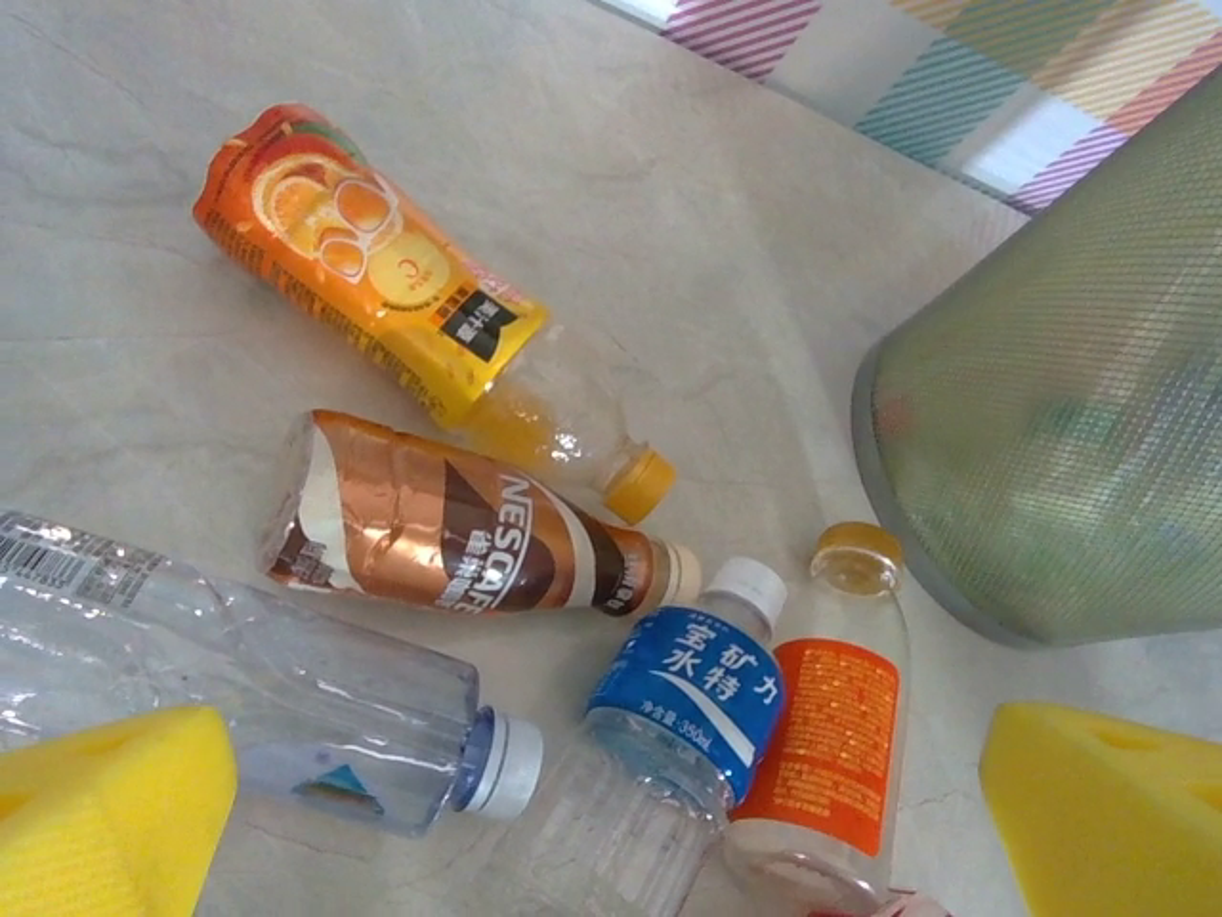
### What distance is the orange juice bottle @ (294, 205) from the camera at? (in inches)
around 10.2 in

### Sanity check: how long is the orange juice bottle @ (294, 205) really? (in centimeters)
around 20.2 cm

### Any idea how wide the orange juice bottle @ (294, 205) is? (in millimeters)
around 50 mm

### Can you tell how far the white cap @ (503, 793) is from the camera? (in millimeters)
around 232 mm

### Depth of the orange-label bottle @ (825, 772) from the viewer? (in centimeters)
around 26.6 cm

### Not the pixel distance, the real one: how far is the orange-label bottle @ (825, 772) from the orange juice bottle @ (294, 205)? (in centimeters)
around 27.4 cm

